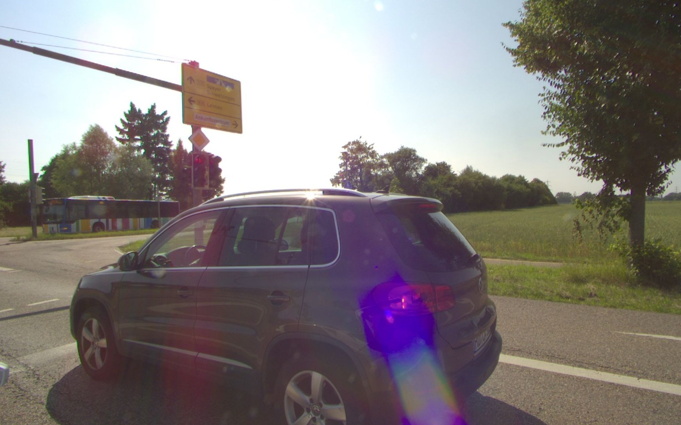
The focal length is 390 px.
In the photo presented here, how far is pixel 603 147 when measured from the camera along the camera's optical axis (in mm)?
7842

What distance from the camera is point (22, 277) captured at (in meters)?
9.91

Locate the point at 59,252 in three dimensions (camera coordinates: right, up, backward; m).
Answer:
(-11.53, -1.61, -16.43)

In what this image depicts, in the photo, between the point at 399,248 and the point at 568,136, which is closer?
the point at 399,248

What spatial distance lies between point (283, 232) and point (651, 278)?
8419mm

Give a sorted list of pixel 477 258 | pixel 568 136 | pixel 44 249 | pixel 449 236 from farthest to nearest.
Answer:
pixel 44 249
pixel 568 136
pixel 477 258
pixel 449 236

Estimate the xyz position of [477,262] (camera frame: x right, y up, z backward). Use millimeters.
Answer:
(953, -335, -2669)

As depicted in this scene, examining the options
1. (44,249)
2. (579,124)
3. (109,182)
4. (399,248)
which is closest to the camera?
(399,248)

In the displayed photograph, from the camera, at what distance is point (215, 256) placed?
291 centimetres

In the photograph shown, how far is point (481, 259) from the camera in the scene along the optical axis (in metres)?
2.69

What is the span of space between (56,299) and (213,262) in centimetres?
618

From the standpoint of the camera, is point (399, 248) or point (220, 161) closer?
point (399, 248)

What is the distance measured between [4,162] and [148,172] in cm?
1339

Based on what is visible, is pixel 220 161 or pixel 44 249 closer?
pixel 220 161

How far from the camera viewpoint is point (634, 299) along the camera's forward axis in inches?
273

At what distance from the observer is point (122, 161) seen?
153 ft

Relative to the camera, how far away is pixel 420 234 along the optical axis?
2.45m

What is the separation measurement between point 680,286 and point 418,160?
4444 cm

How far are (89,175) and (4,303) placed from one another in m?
43.8

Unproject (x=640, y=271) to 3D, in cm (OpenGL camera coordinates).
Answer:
(604, -114, -765)

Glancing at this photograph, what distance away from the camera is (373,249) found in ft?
7.59

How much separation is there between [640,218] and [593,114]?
2.28m

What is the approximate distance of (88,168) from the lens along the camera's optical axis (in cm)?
4247
